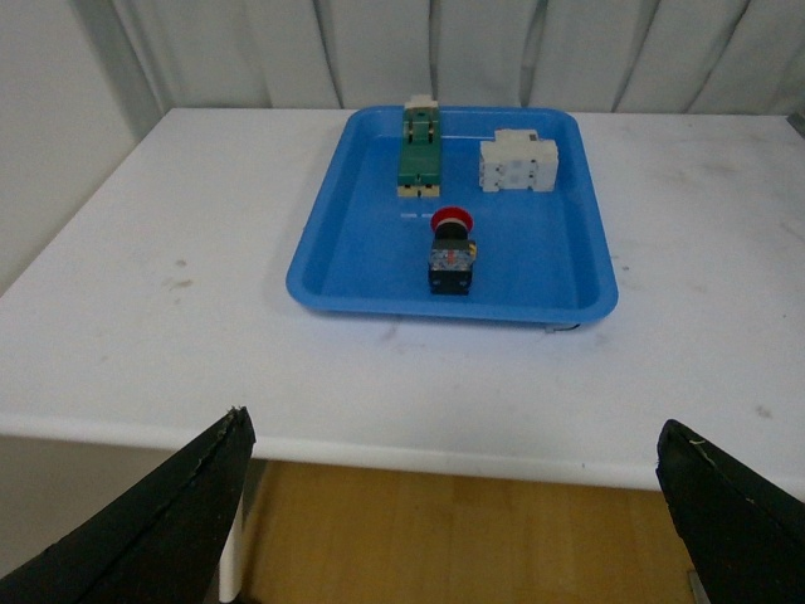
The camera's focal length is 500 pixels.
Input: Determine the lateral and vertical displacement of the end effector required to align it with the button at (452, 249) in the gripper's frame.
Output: 3 cm to the right, 10 cm down.
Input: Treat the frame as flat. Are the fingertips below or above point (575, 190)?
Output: Below.
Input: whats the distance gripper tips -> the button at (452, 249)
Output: Approximately 33 cm.
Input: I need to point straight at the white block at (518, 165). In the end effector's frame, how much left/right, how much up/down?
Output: 11 cm to the right, 6 cm down.
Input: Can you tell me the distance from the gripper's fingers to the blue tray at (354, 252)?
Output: Approximately 38 cm.
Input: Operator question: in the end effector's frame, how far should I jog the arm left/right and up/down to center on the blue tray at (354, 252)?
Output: 5 cm to the left, 12 cm down.
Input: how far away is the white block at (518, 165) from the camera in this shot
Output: Approximately 50 cm.
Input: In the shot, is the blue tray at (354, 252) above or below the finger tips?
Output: Above.
